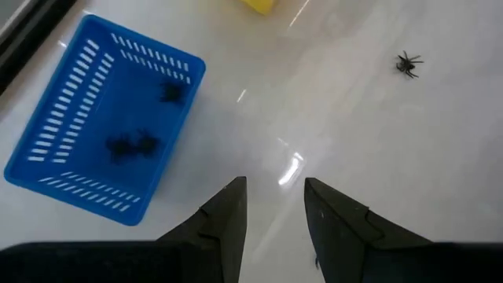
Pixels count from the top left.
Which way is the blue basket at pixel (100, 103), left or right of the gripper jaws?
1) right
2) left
2)
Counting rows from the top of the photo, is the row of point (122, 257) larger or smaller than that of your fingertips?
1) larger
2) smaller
1)
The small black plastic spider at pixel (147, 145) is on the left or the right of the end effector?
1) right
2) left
2)
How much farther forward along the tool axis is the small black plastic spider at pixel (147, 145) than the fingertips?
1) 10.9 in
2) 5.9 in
2)
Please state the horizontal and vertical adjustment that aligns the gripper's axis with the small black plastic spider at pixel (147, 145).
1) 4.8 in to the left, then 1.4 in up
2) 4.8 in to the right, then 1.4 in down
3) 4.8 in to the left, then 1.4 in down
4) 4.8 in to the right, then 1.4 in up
3)
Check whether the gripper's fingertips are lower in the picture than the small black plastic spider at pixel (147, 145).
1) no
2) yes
2)
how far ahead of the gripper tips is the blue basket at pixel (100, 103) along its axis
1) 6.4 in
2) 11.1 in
1)
